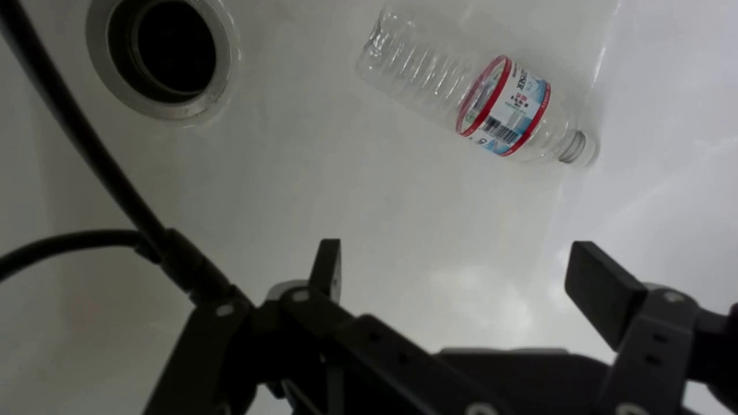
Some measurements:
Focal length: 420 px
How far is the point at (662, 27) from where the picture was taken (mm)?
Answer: From the viewpoint of this photo, the point at (662, 27) is 332 mm away.
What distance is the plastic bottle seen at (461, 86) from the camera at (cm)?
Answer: The plastic bottle seen at (461, 86) is at a depth of 35.8 cm.
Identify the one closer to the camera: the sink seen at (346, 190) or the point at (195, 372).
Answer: In the depth comparison of the sink seen at (346, 190) and the point at (195, 372), the closer one is the point at (195, 372).
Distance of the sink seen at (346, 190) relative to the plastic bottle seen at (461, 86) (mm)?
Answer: Straight-line distance, the plastic bottle seen at (461, 86) to the sink seen at (346, 190): 136 mm.
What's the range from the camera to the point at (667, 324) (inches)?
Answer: Along the camera's viewing axis, the point at (667, 324) is 3.8 in out.
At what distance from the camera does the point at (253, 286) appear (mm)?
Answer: In camera coordinates, the point at (253, 286) has a depth of 426 mm.
